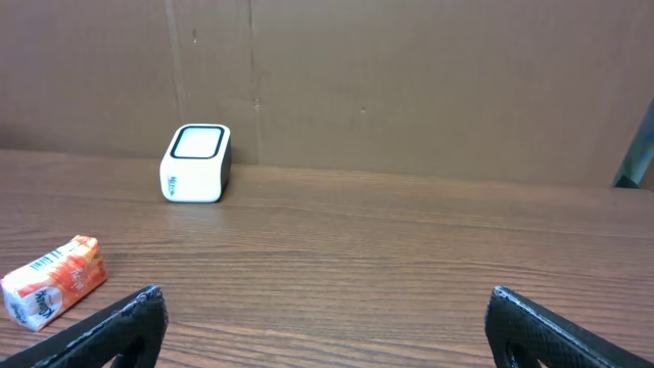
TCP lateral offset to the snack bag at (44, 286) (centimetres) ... 25 left
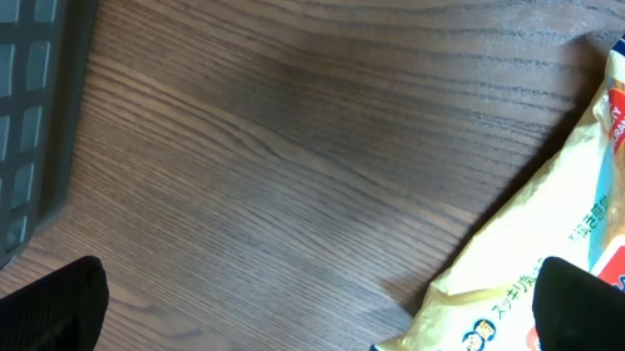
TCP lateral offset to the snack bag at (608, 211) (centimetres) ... 14 right
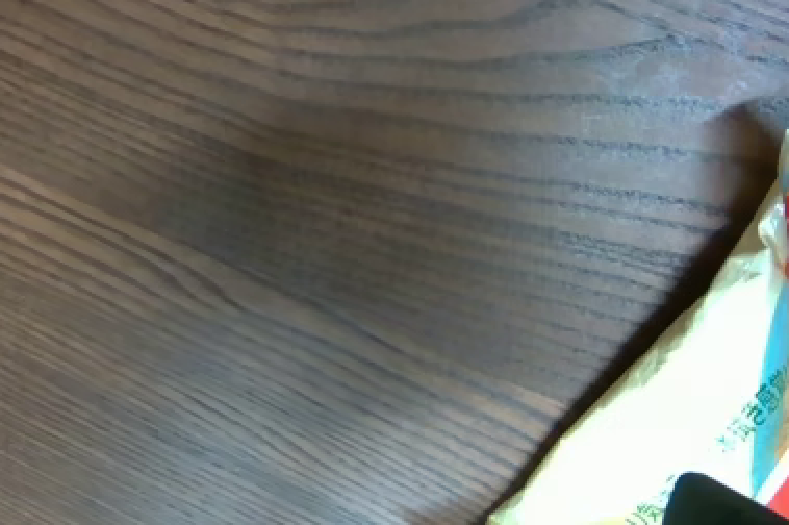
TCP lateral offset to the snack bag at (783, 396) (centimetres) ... 14 right
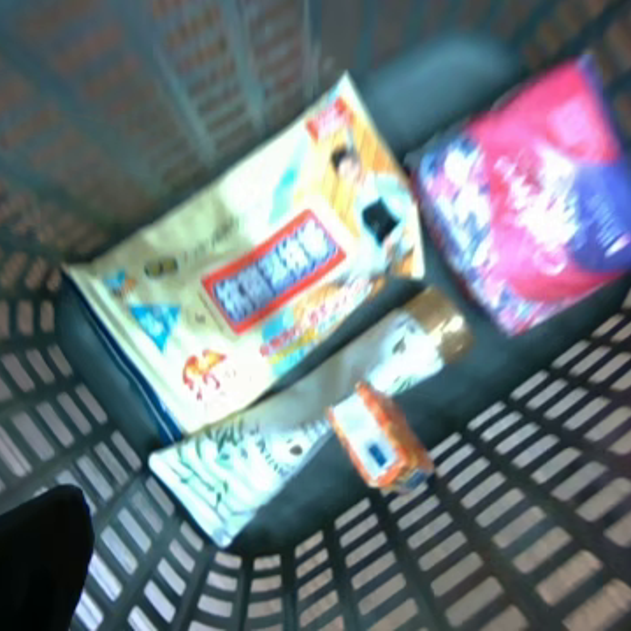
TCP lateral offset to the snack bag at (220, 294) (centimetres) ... 10 left
